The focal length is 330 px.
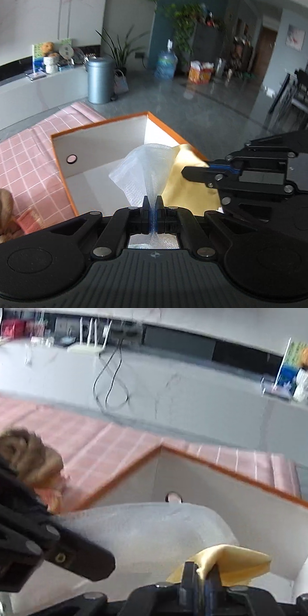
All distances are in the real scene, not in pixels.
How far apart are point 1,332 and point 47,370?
2.065 feet

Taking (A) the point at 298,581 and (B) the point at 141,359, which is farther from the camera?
(B) the point at 141,359

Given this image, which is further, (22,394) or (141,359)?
(22,394)

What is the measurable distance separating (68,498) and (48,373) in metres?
1.52

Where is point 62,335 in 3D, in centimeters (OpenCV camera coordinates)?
(-60.1, -80.5, 192.6)

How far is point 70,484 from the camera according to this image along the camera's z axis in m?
0.48

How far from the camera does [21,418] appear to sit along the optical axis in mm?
664

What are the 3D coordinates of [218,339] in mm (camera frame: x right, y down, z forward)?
(332, -677, 1686)

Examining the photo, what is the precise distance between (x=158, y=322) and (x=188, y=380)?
17.70 inches

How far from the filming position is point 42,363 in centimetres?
175.7

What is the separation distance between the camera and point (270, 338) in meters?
1.59

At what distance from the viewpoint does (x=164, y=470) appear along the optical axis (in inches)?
15.09

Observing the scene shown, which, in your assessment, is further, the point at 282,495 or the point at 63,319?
the point at 63,319

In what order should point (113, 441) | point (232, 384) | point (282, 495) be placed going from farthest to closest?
point (232, 384), point (113, 441), point (282, 495)

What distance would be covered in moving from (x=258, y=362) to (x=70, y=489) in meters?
1.50

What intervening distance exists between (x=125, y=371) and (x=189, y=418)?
16.18 inches

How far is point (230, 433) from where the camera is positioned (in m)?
1.62

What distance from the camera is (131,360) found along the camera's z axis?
5.354 ft

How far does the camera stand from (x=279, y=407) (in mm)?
1485

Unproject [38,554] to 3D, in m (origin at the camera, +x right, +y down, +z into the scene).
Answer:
(-0.049, 0.037, 0.127)

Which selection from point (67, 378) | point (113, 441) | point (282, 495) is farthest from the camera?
point (67, 378)

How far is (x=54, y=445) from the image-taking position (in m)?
0.58

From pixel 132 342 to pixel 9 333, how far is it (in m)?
0.89
